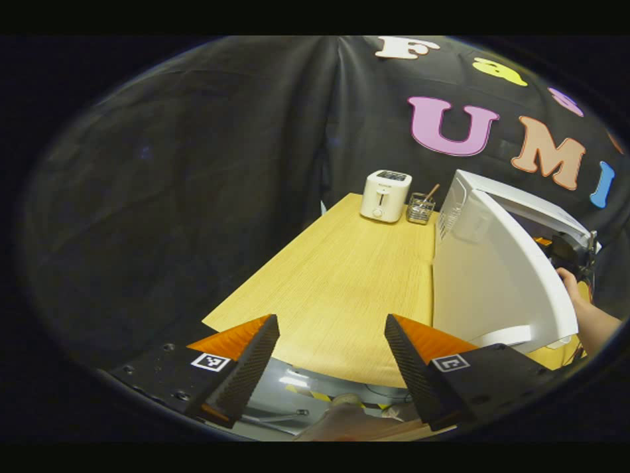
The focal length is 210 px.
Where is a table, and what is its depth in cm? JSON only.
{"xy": [341, 292], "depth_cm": 38.7}
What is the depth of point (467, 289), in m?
0.246
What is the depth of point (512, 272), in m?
0.153
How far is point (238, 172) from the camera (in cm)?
45.0
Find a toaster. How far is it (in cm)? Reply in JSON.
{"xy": [385, 195], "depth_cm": 56.2}
